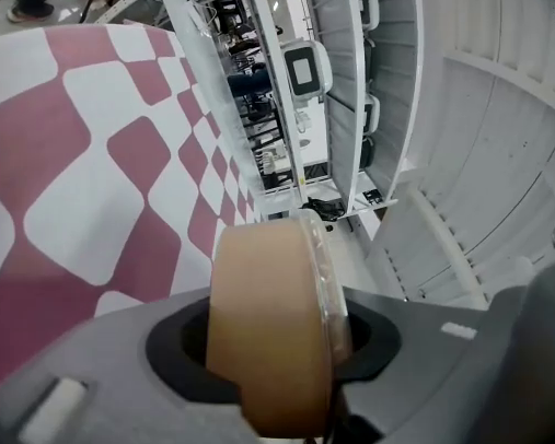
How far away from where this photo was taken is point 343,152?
1.385 m

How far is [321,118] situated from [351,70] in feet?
18.014

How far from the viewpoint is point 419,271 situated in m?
2.768

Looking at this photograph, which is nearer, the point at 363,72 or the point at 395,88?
the point at 363,72

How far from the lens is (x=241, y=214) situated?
467mm

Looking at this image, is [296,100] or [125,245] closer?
[125,245]

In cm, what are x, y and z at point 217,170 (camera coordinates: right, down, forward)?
(-14.0, -11.9, 35.6)

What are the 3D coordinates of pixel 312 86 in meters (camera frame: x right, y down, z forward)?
(0.204, -0.752, 0.741)

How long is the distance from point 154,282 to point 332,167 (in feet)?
6.847

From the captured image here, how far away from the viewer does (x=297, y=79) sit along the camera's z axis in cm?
70.5

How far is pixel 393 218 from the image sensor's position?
328.2cm

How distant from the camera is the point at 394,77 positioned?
2.757 ft

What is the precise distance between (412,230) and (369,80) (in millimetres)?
3013

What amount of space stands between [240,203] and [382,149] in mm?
1650

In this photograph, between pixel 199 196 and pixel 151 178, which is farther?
pixel 199 196

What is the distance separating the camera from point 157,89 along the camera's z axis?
0.544 feet

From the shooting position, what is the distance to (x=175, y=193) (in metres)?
0.201
